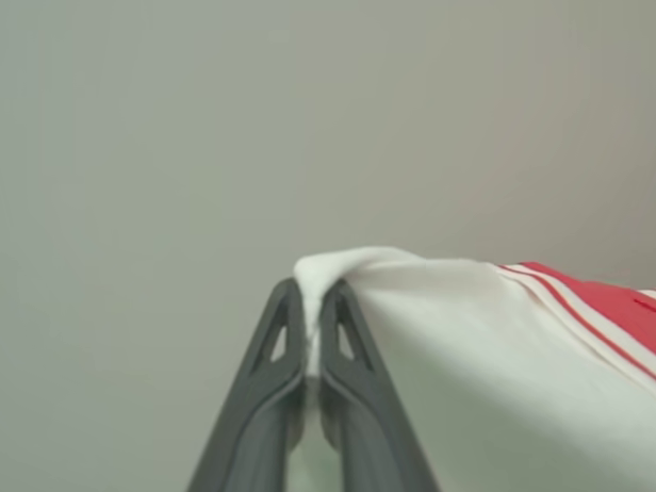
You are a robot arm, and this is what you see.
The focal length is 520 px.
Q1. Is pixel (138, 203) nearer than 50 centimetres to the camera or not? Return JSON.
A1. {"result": true}

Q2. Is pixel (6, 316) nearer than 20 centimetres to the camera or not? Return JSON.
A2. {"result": false}

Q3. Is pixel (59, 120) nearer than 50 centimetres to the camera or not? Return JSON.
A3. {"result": true}

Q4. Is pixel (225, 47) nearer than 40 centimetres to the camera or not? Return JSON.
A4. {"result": true}

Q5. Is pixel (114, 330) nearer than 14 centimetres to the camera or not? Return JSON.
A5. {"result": false}

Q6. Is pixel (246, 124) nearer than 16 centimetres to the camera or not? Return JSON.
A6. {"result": false}

